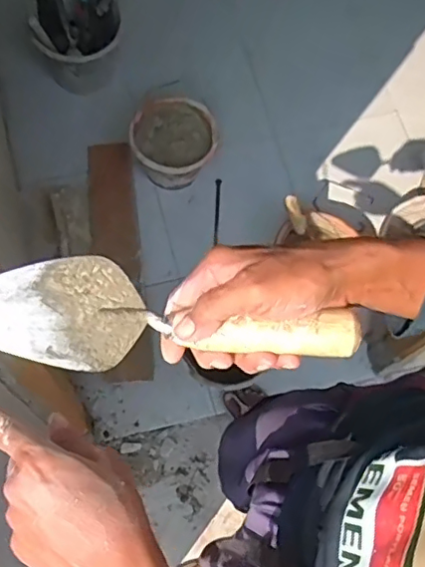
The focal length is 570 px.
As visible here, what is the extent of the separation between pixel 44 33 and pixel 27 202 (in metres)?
0.46

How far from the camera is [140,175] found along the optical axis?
5.524 ft

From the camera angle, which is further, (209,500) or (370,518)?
(209,500)

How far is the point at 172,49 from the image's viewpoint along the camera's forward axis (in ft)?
6.27

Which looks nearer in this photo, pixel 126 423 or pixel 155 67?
pixel 126 423

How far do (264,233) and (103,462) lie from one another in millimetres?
1507

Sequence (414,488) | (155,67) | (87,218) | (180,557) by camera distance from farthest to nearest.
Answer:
1. (155,67)
2. (87,218)
3. (180,557)
4. (414,488)

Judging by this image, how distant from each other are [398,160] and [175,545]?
4.257 ft

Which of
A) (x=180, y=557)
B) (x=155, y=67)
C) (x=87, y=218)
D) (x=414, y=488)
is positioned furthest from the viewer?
(x=155, y=67)

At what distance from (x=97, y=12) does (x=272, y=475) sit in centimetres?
158.5

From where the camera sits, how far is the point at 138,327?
1.493ft

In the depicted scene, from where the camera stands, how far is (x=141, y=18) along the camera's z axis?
6.285 ft

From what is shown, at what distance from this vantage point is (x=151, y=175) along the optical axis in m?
1.70

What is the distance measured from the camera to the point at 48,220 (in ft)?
5.38

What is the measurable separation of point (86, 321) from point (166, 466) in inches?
41.84

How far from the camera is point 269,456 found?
2.241ft

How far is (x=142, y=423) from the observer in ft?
4.76

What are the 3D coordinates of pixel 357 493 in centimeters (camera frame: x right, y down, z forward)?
(10.4, 15.1, 40.6)

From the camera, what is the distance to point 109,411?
144.3 centimetres

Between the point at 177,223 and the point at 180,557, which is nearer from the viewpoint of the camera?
the point at 180,557

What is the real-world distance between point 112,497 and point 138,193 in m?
1.41

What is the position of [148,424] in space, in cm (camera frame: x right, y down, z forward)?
(-16.6, 36.7, 145.4)

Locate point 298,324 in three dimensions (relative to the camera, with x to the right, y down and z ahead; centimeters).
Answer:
(5.8, 2.9, 39.9)
